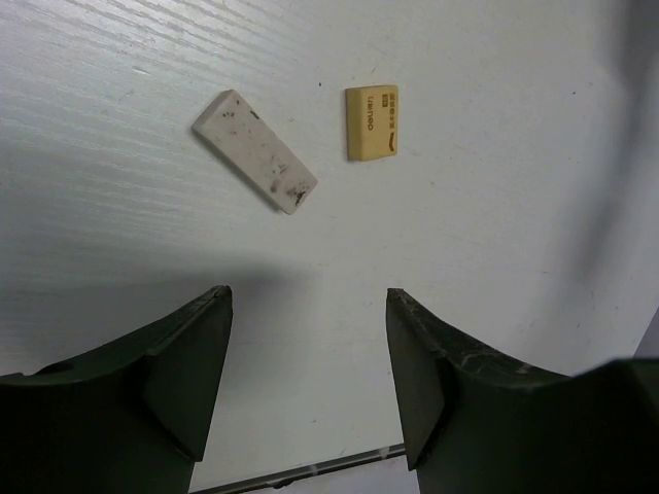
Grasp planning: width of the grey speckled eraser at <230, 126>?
0.8 in.
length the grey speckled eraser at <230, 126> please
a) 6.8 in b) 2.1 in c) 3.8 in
b
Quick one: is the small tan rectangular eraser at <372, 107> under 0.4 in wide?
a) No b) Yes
a
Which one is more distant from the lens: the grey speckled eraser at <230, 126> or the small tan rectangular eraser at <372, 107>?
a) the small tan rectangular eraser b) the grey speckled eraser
a
